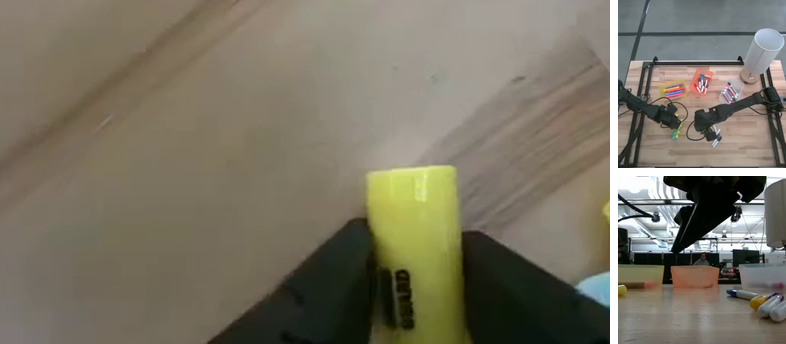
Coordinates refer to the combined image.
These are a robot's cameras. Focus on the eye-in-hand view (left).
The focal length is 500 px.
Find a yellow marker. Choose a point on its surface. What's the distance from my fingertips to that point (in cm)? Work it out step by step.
Where the fingertips would meet: pixel (418, 251), depth ≈ 11.0 cm
Yellow marker: pixel (414, 269), depth ≈ 8.8 cm
Ahead = object depth - fingertip depth = 8.8 - 11.0 = -2.2 cm
Right of the fingertips ≈ -0.3 cm
Down from the fingertips ≈ -0.1 cm
Distance = √(ahead² + right² + down²) = √((-2.2)² + (-0.3)² + (-0.1)²) = 2.2 cm
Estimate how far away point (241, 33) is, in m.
0.094
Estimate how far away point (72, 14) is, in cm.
9.0
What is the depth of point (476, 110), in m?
0.099
